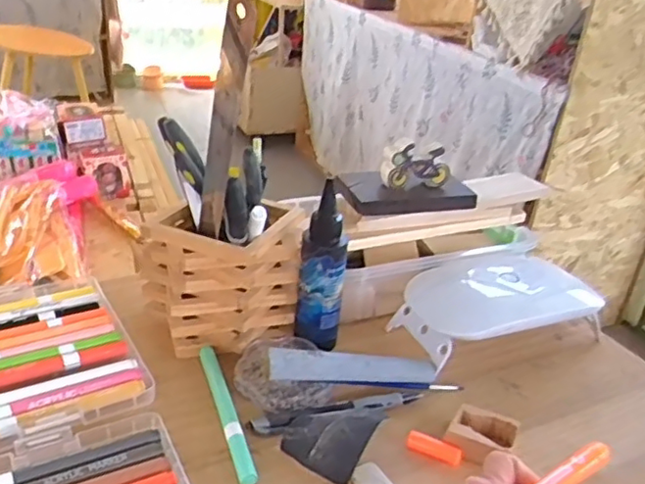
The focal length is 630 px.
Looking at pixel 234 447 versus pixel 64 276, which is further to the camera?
pixel 64 276

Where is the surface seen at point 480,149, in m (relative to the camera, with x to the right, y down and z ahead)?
(0.391, -0.229, 1.550)

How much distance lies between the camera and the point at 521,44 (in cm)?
134.4

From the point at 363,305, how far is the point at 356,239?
6.3 cm

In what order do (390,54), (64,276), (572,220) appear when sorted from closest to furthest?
(64,276)
(572,220)
(390,54)

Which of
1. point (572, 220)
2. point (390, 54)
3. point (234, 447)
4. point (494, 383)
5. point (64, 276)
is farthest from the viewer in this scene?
point (390, 54)

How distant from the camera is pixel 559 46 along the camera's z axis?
1298mm

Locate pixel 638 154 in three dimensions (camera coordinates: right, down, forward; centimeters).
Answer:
(72.9, -20.2, 144.7)

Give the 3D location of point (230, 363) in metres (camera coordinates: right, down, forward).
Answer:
(-0.073, 0.097, 0.500)

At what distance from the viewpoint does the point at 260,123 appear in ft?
8.199

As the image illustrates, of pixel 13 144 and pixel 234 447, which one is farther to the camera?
pixel 13 144

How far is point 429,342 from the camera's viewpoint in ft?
1.734

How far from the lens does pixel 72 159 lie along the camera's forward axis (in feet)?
5.309

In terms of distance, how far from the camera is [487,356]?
0.562m

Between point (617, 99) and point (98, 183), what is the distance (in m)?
1.263

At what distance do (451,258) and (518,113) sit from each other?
905 mm

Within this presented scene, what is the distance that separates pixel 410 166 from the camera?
58.0 cm

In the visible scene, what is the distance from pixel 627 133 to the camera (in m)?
1.390

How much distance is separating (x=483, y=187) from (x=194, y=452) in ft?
1.541

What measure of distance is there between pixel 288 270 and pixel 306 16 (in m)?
2.003

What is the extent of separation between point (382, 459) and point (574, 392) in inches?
7.75

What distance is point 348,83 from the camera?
6.707 feet

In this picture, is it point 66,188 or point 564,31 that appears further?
point 66,188
